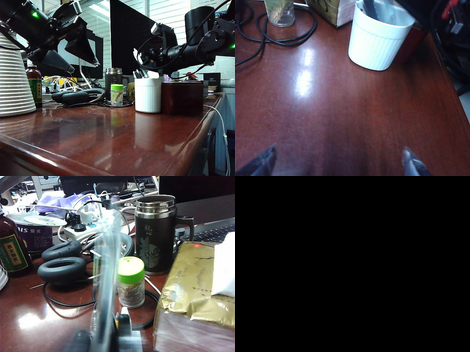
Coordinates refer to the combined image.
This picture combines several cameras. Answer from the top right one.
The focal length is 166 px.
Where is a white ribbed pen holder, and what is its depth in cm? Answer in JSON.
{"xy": [376, 43], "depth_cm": 25.1}
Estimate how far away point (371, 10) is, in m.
0.233
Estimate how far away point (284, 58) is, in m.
0.285
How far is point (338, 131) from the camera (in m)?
0.236
